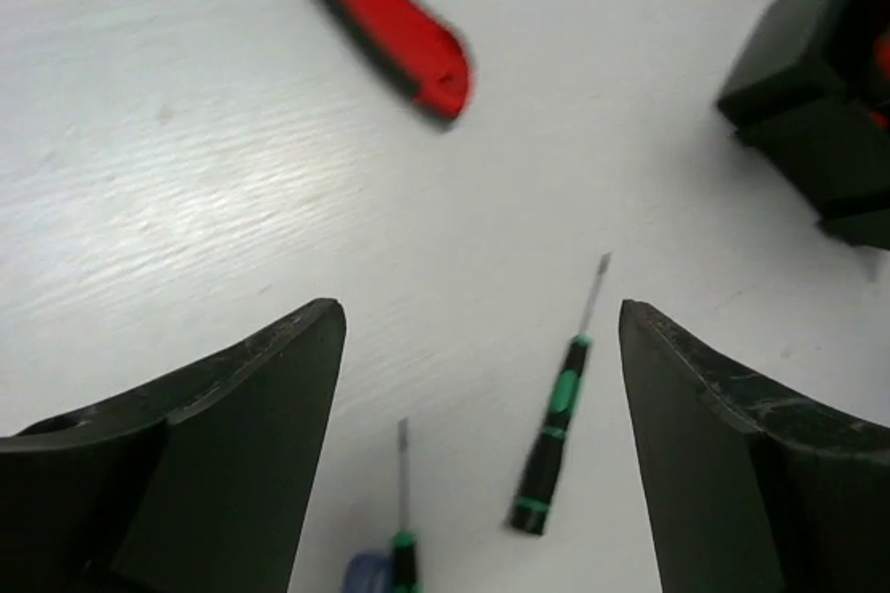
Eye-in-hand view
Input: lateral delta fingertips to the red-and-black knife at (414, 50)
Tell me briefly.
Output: Just about 1.4 in left.
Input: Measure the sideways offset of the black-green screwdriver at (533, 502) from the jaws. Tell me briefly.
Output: Close to 0.8 in right.
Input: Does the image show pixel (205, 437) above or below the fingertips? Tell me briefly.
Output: Pixel (205, 437) appears below the fingertips in the image.
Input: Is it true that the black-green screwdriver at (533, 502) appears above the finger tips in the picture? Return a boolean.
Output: False.
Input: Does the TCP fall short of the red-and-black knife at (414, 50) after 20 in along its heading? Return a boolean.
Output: False
